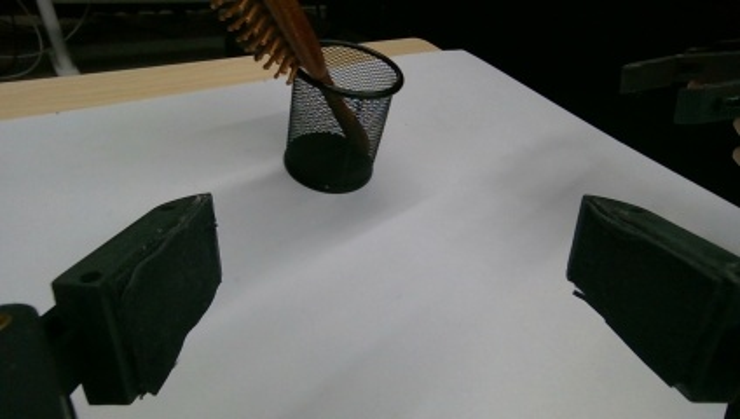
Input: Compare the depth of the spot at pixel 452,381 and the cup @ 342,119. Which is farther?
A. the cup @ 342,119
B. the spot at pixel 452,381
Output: A
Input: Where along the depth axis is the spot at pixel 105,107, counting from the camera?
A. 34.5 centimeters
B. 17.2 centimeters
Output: A
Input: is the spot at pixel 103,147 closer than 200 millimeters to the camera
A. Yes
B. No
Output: B
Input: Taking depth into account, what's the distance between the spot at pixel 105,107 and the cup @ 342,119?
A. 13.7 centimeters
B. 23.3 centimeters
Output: B
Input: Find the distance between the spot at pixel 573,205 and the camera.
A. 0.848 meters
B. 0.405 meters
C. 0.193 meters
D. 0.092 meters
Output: B
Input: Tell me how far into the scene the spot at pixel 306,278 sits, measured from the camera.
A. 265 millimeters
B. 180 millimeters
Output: A
